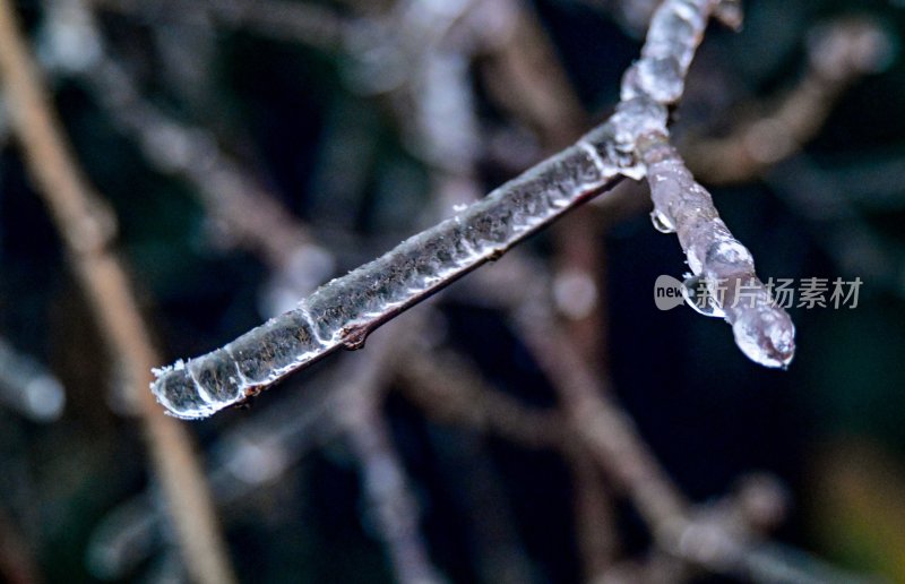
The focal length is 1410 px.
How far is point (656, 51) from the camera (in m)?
0.25
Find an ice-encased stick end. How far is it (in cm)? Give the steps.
Pixel: (180, 393)
Endpoints: (155, 370), (206, 417)
Span in pixels = √((206 − 155)² + (417 − 370)²) = 69 px
Real span ≈ 1.1 cm
Distance from the camera = focal length × real span ÷ span in pixels = 1410 × 1.1 ÷ 69 = 22.5 cm
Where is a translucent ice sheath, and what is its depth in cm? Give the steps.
Pixel: (405, 273)
Endpoints: (170, 409), (663, 119)
Span in pixels = √((663 − 170)² + (409 − 119)²) = 572 px
Real span ≈ 9.0 cm
Distance from the camera = focal length × real span ÷ span in pixels = 1410 × 9.0 ÷ 572 = 22.2 cm
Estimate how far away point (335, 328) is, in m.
0.22
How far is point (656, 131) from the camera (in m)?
0.24
